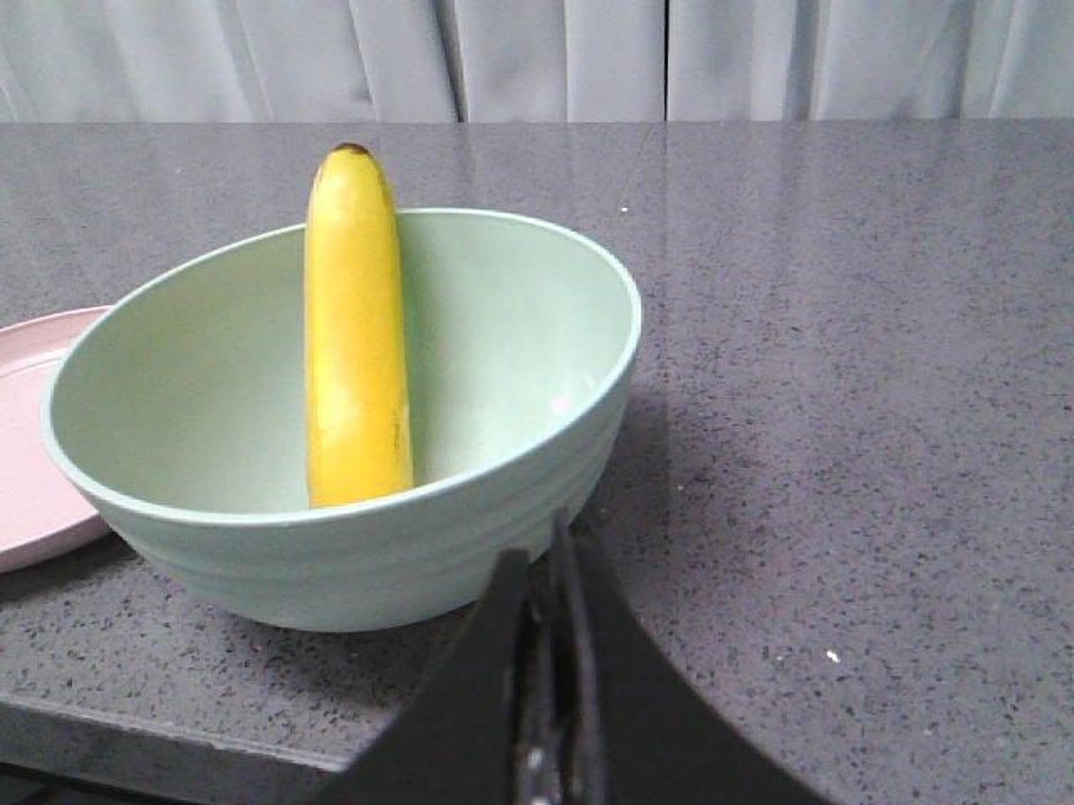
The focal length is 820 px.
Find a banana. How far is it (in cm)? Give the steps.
Location: (356, 351)
Edge pixels: (306, 325), (403, 323)
Span in pixels = √((403 − 306)² + (325 − 323)²) = 97 px
Actual span ≈ 3.7 cm
Distance from the camera = focal length × actual span / span in pixels = 820 × 3.7 / 97 = 31.3 cm
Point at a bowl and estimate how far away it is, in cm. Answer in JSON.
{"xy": [177, 398], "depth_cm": 32.6}
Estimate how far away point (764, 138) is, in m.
0.69
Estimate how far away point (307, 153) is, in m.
0.76
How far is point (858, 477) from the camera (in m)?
0.34
